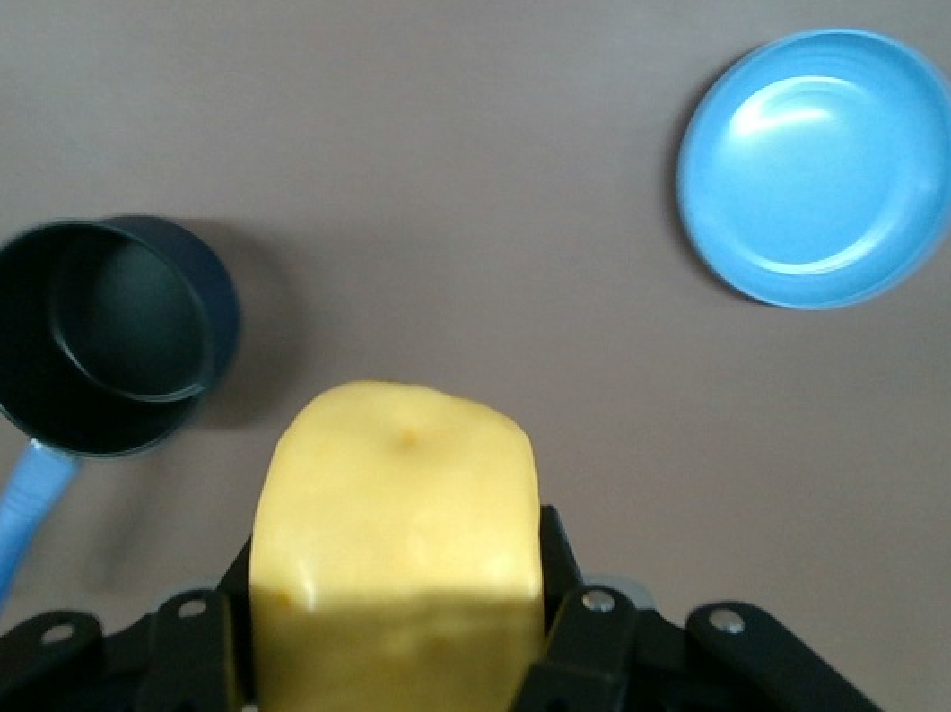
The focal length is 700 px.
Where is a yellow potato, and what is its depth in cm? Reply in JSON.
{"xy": [397, 555], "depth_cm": 11.1}
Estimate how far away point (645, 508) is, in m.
0.568
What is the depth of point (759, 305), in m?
0.532
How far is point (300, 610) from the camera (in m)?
0.111
